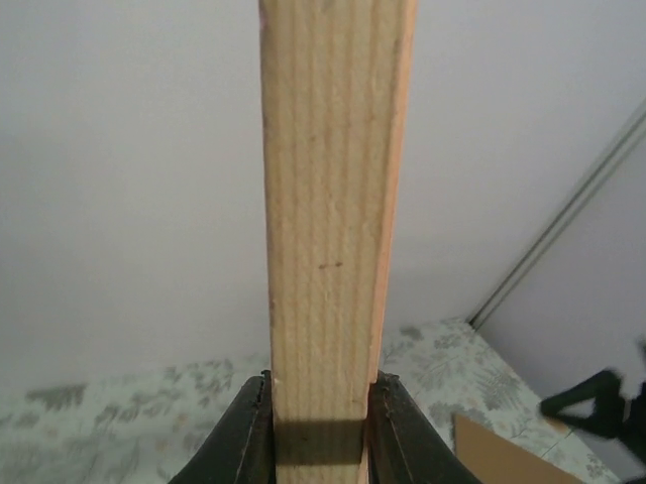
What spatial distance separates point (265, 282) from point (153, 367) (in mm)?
173

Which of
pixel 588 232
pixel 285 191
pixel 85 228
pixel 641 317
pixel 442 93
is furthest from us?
pixel 588 232

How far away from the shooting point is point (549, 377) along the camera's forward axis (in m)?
0.913

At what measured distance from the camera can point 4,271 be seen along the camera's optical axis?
0.349 metres

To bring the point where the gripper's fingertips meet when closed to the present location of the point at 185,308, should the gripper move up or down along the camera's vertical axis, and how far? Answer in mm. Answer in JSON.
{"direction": "down", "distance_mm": 41}

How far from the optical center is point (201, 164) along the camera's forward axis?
0.382 m

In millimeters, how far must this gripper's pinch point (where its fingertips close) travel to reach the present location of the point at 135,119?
298

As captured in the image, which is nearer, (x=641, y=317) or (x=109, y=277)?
(x=109, y=277)

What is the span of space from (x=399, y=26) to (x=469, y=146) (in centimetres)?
57.5

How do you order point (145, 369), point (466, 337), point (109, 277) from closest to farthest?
point (109, 277) → point (145, 369) → point (466, 337)

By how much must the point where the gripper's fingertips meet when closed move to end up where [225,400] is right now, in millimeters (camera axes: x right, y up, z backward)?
(-123, -167, -454)

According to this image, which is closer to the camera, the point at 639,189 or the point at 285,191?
the point at 285,191

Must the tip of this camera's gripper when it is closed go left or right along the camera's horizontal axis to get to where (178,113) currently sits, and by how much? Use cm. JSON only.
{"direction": "left", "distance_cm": 11.4}

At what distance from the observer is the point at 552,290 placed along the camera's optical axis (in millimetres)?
911

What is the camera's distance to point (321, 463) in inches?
3.34

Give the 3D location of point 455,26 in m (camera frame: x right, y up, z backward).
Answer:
(0.134, 0.217, -0.441)

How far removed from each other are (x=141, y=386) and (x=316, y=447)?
1.631 feet

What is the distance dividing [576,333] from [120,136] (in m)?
0.897

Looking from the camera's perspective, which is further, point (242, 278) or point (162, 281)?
point (242, 278)

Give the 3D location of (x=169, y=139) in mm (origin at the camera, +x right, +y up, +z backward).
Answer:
(-125, 83, -350)

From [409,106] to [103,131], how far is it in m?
0.312

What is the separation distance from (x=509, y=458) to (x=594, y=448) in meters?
0.252

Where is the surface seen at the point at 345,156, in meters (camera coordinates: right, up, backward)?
(0.003, 0.012, -0.061)

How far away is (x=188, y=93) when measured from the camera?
0.334 metres

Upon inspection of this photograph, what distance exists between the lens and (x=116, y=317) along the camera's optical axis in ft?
1.469

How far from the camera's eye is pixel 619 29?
0.606 metres

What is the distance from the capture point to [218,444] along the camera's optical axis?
0.204 ft
